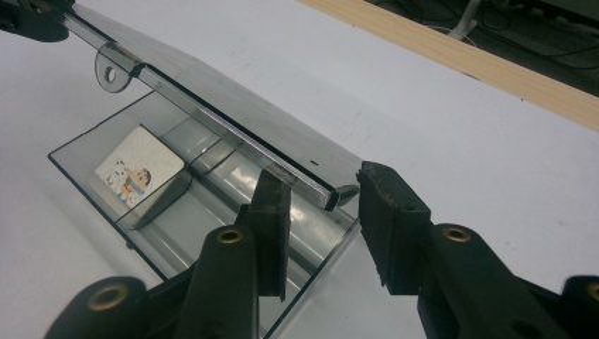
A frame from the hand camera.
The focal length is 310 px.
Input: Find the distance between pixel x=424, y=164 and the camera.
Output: 10.3 inches, roughly.
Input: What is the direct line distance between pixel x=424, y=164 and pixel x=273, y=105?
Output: I get 5.8 inches.
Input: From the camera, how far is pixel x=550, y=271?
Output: Roughly 8.4 inches.
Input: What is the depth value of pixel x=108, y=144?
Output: Somewhere near 9.0 inches.
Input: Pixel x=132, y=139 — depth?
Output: 9.2 inches.
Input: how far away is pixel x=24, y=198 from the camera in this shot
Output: 9.1 inches or so.
